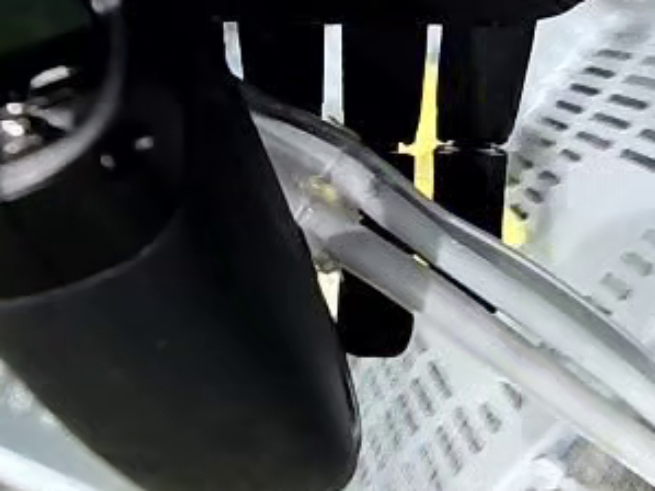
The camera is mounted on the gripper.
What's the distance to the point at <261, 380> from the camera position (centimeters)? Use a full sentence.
Seen from the camera, the point at <261, 380> lies at a depth of 7.6 cm.
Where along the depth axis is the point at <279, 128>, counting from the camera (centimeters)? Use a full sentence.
Seen from the camera, the point at <279, 128> lies at a depth of 9.8 cm.
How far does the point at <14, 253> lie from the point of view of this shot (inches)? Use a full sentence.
The point at <14, 253> lies at roughly 2.3 in from the camera.
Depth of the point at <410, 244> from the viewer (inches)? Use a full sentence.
From the viewpoint of this photo, the point at <410, 244> is 4.1 in away.
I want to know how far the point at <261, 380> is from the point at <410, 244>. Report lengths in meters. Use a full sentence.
A straight line from the point at <261, 380> to the point at <410, 244> would be 0.039 m long.
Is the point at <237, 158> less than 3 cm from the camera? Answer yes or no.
No
